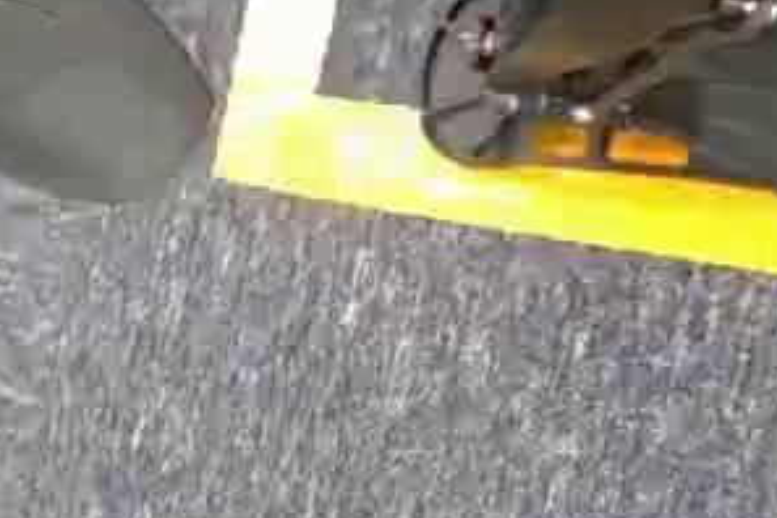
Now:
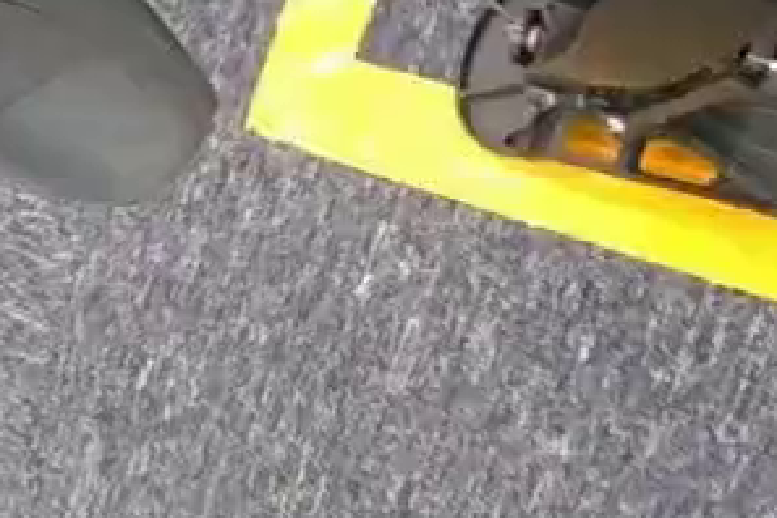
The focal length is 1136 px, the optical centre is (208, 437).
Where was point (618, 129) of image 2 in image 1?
[584, 119]
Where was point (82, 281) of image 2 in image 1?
[65, 348]
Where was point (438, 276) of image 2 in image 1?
[423, 293]
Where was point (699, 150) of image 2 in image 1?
[666, 133]
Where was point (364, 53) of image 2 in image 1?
[324, 89]
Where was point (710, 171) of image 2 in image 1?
[679, 152]
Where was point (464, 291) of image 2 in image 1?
[451, 305]
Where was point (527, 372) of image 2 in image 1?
[525, 376]
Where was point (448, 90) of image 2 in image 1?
[411, 111]
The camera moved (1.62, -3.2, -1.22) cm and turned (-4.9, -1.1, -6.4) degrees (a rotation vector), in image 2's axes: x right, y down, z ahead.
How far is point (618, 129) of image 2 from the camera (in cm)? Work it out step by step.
Match in image 1: (584, 119)
Lens distortion: small
With the camera's turn undone = (584, 119) rotated by (4.9, 1.1, 6.4) degrees = (659, 56)
Shift in y = 56 - 129 = -73 px
Pixels from centre = 56 - 437 = -381 px
Depth = (focal length * move down - pixels from centre * move ahead) / shift = (1136 * (-3.2) - (-381) * (-1.22)) / (-73) = (-3635.2 - 464.82) / (-73) = -4100.02 / (-73) = 56.2 cm
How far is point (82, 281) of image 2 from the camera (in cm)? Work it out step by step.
Match in image 1: (65, 348)
Lens distortion: small
With the camera's turn undone = (65, 348) rotated by (4.9, 1.1, 6.4) degrees = (102, 235)
Shift in y = 235 - 281 = -46 px
Pixels from centre = 235 - 437 = -202 px
Depth = (focal length * move down - pixels from centre * move ahead) / shift = (1136 * (-3.2) - (-202) * (-1.22)) / (-46) = (-3635.2 - 246.44) / (-46) = -3881.64 / (-46) = 84.4 cm
